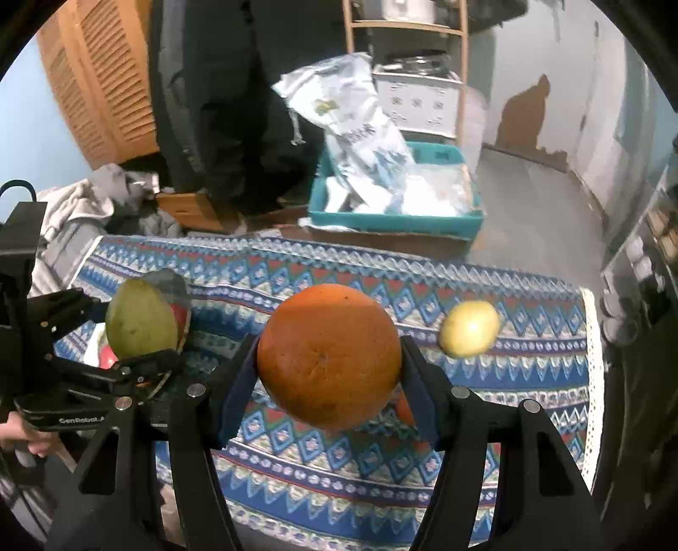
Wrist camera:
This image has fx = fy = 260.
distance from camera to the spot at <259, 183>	69.7 centimetres
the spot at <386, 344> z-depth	9.5 centimetres
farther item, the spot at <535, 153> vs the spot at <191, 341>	the spot at <535, 153>
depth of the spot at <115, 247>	49.9 centimetres
